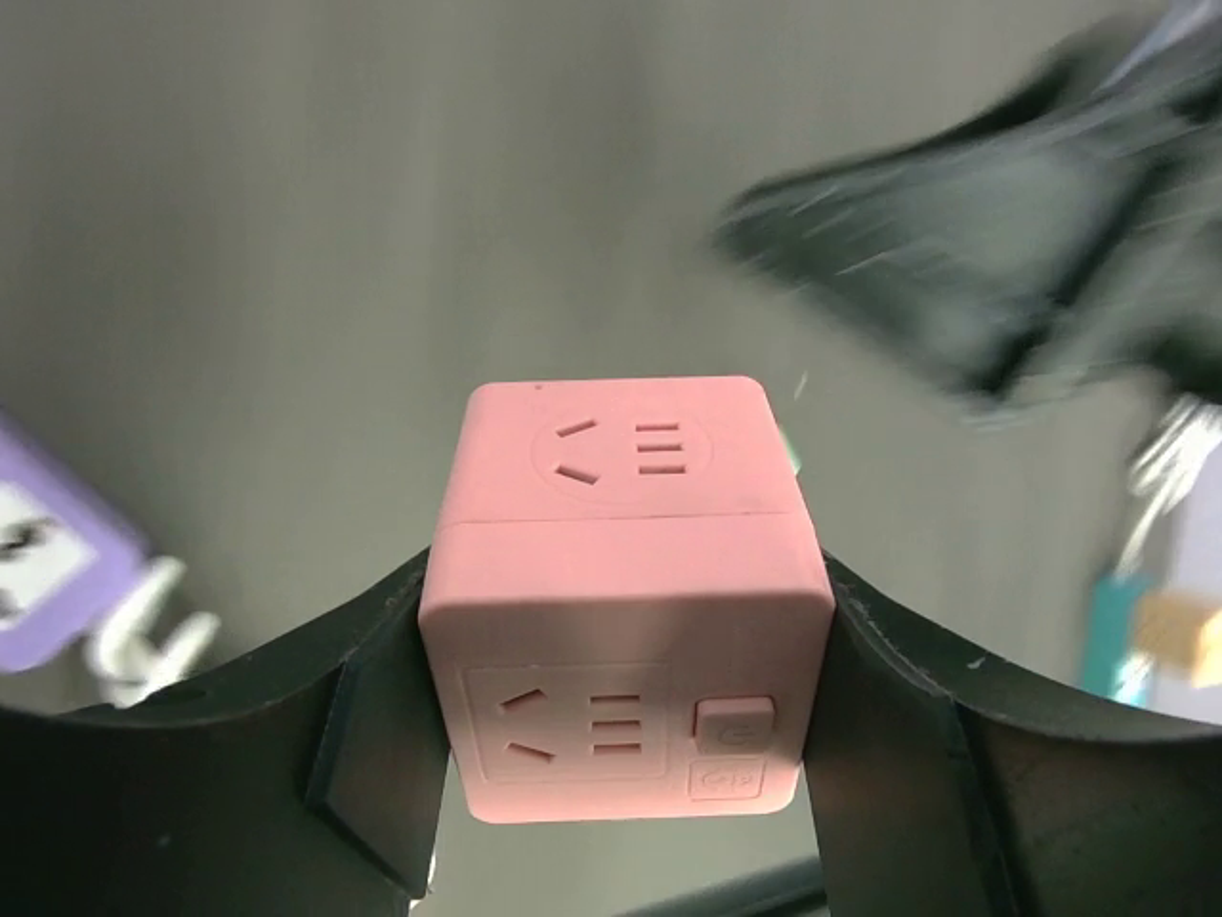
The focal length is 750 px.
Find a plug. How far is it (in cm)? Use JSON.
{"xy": [625, 606], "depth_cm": 10.2}
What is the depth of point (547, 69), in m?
0.318
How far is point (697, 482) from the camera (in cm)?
12.0
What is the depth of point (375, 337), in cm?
29.8
